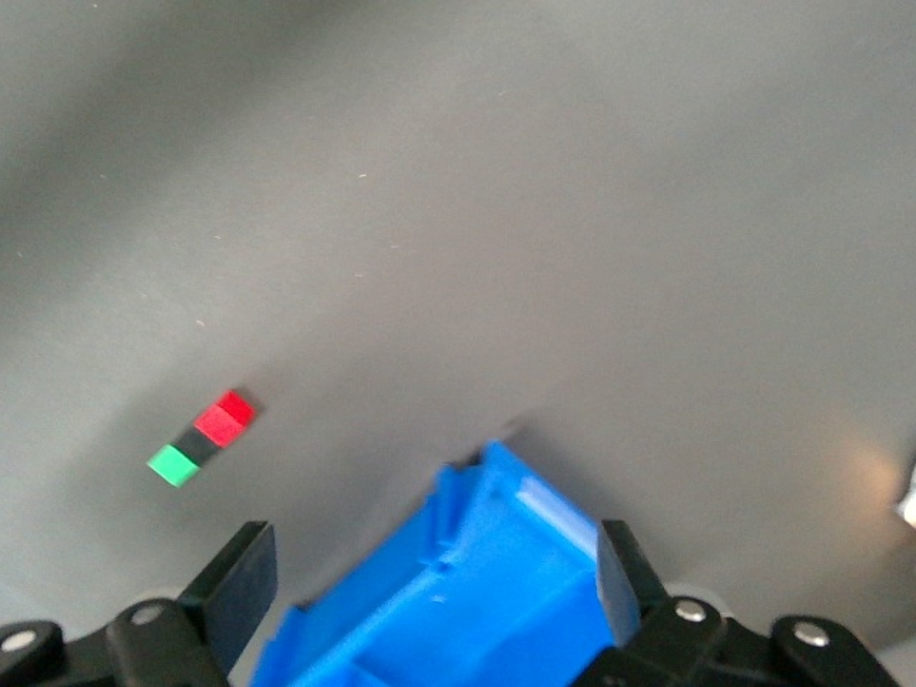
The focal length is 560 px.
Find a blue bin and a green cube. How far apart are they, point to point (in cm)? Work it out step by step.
Blue bin: at (478, 594), depth: about 67.3 cm
Green cube: at (173, 465), depth: about 53.5 cm
Offset in the image plane: about 35.4 cm
Depth offset = 67.3 - 53.5 = 13.8 cm
Straight-line distance = sqrt(offset in the image plane^2 + depth offset^2) = sqrt(35.4^2 + 13.8^2) = 38.0 cm
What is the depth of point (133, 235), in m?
0.509
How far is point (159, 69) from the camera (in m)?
0.463
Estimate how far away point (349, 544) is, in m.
0.643
